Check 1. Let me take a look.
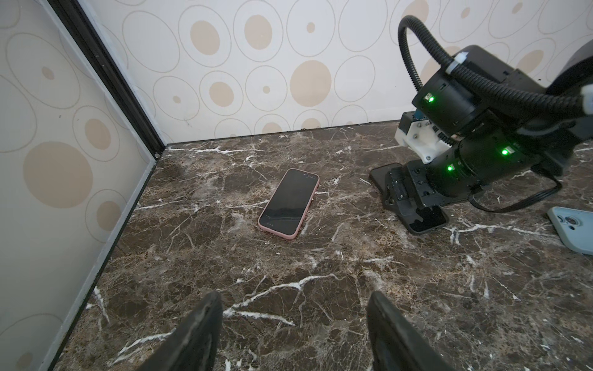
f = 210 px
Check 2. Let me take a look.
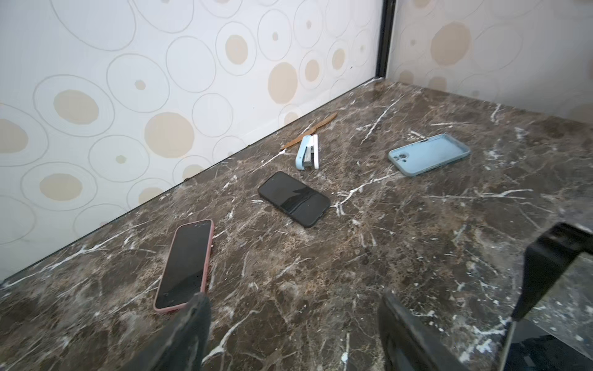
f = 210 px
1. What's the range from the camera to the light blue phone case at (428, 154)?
44.6 cm.
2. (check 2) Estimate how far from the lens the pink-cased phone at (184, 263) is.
35.4 cm.
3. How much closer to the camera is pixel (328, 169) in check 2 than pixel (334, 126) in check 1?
13.4 cm.
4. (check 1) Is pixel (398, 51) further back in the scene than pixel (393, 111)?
Nope.
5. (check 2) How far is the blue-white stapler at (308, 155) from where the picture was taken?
48.0 cm.
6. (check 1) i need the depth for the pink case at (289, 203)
39.4 cm.
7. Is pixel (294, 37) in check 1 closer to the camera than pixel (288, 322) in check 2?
Nope.
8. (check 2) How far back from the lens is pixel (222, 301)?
31.1 cm.
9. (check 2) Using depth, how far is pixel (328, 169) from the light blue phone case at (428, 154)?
21.4 cm.
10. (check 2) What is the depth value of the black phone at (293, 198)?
41.6 cm.
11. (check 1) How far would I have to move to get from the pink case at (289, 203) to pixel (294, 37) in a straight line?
33.7 cm.
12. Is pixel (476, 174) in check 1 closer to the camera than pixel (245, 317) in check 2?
Yep.
